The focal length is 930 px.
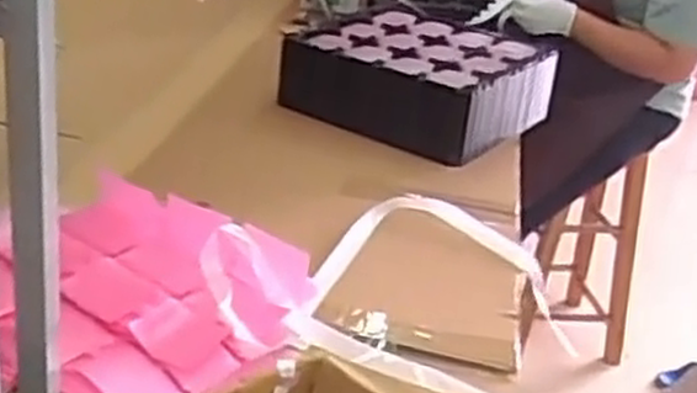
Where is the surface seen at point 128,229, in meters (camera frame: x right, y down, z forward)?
(-0.261, 0.040, 1.090)

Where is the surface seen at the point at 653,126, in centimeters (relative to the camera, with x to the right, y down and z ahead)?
(66.6, -15.8, 216.3)

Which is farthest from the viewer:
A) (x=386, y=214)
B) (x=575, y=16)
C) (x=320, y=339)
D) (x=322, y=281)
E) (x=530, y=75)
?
(x=575, y=16)

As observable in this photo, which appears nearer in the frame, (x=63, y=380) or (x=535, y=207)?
(x=63, y=380)

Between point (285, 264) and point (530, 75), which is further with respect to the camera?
point (530, 75)

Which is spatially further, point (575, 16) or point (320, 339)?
point (575, 16)

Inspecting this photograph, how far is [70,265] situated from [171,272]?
0.116 metres

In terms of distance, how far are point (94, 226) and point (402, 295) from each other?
0.378m

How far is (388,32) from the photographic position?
1778 mm

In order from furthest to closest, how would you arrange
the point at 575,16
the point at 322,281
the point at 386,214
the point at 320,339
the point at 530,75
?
the point at 575,16
the point at 530,75
the point at 386,214
the point at 322,281
the point at 320,339

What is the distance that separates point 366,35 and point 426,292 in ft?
2.359

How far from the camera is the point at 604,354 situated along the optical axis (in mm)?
2579

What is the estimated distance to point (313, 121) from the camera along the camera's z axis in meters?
1.660

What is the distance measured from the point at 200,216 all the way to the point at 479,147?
2.332 ft

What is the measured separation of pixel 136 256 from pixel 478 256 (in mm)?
446

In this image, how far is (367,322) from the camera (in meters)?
1.082

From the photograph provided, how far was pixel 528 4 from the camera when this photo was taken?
205.1 centimetres

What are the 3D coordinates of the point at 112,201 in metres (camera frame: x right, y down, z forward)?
(-0.283, 0.006, 1.098)

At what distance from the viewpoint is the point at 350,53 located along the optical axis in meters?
1.650

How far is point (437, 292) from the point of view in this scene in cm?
116.5

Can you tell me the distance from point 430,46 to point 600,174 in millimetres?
678

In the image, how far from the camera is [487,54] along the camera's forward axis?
1709 mm

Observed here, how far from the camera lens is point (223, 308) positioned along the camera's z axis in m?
1.002
